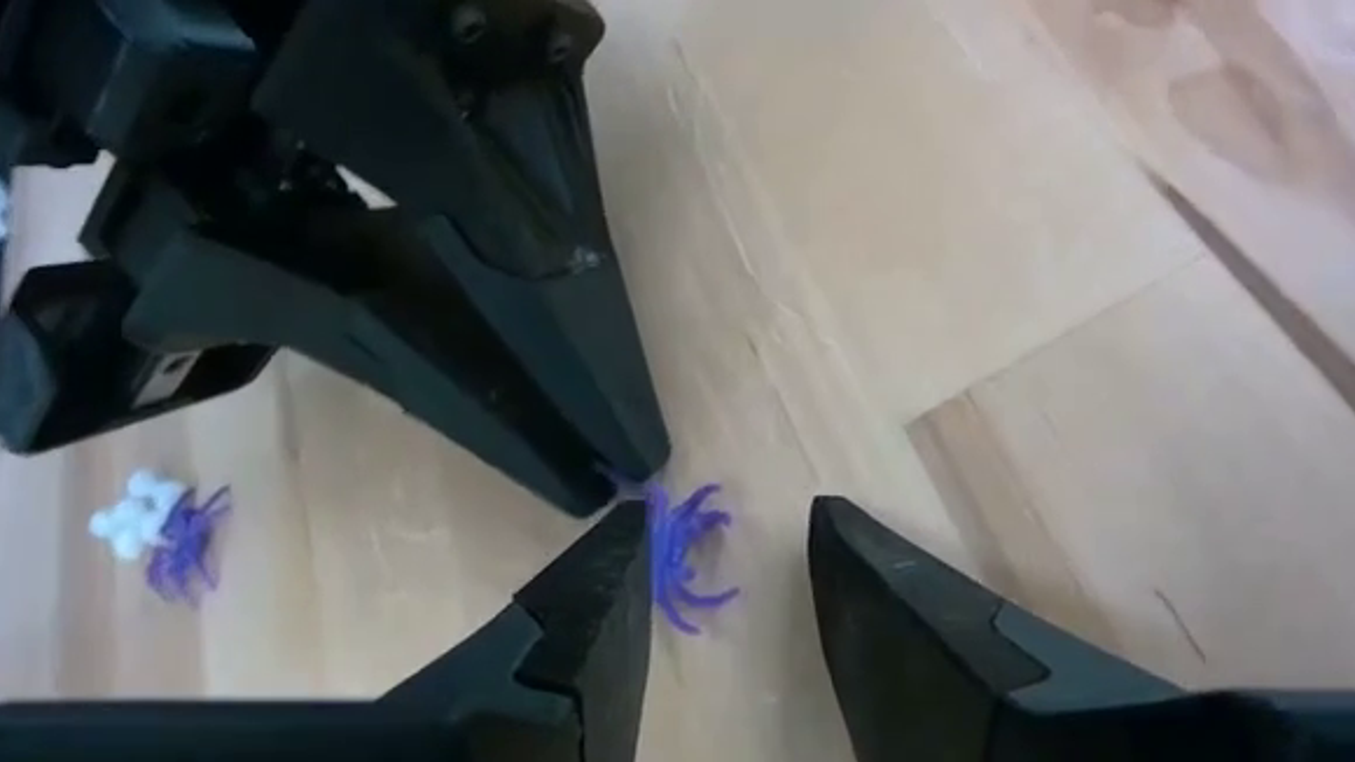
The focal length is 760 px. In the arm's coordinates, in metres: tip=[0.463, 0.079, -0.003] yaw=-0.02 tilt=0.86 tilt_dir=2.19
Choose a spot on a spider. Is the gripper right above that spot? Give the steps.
Spider: at (683, 550)
Where the gripper would land: (779, 556)
Error right in the picture ≈ -0.017 m
Error up in the picture ≈ 0.002 m
Picture right, in the arm's axes = (cos(yaw), sin(yaw)) = (cos(-0.02), sin(-0.02)) = (1.000, -0.020)
Picture up, in the arm's axes = (-sin(yaw), cos(yaw)) = (0.020, 1.000)
Move = error right · picture right + error up · picture up = -0.017 · (1.000, -0.020) + 0.002 · (0.020, 1.000) = (-0.017, 0.002) m
Goal = tip + move = (0.463, 0.079) + (-0.017, 0.002) = (0.446, 0.081) m
Length of the move = √((-0.017)² + 0.002²) = 0.017 m
Lined up (within 0.02 m)? 0.017 < 0.02, so yes
